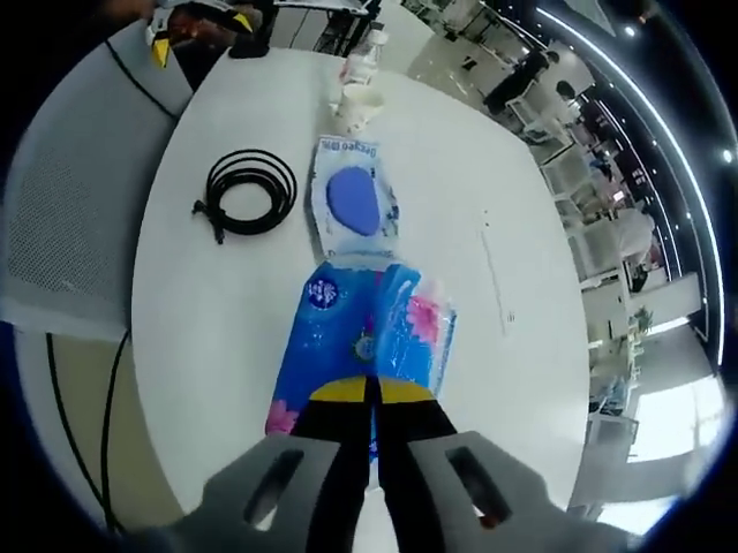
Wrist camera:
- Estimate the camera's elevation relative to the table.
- 27.5 centimetres.
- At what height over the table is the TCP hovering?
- 15.3 centimetres.
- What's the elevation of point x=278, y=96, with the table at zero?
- 0.0 centimetres.
